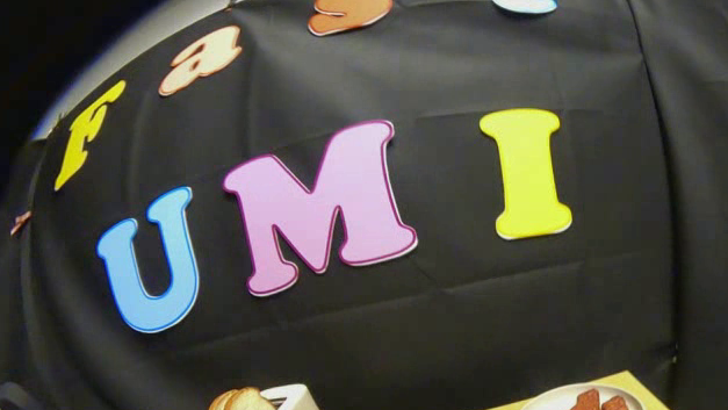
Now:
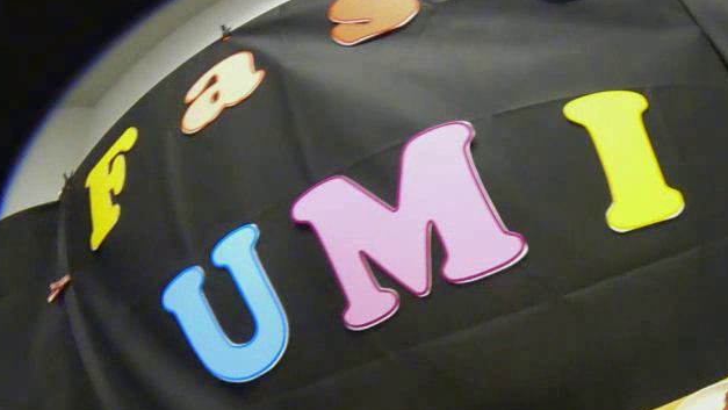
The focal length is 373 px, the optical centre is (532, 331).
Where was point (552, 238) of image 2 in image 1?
[443, 236]
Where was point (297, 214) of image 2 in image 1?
[228, 184]
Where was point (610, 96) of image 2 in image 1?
[526, 114]
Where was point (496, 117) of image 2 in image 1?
[418, 121]
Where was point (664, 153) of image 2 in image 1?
[563, 172]
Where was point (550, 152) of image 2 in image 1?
[459, 158]
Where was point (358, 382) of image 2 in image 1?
[250, 347]
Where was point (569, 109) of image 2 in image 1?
[485, 122]
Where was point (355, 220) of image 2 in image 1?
[275, 196]
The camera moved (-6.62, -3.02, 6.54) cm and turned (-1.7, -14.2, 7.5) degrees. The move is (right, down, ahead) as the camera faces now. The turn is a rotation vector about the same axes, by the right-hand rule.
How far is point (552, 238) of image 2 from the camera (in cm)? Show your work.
In image 1: (443, 236)
Lens distortion: too large to triangulate
Depth by eye ≈ 63.8 cm
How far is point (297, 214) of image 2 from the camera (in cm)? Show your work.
In image 1: (228, 184)
Lens distortion: too large to triangulate
Depth by eye ≈ 54.0 cm
